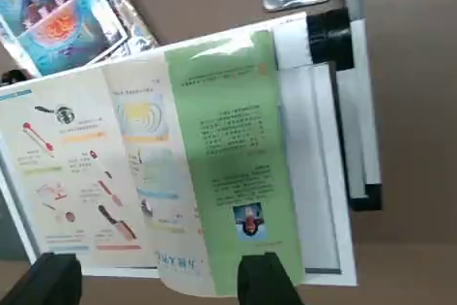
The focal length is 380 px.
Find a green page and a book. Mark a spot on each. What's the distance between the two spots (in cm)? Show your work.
Green page: pixel (223, 79), depth ≈ 31.5 cm
Book: pixel (148, 159), depth ≈ 35.8 cm
Gap across the image ≈ 9.6 cm
Depth gap = 35.8 - 31.5 = 4.3 cm
Total distance = √(gap across the image² + depth gap²) = √(9.6² + 4.3²) = 10.5 cm
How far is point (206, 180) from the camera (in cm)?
34.0
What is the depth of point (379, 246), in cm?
46.4
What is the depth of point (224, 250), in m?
0.355
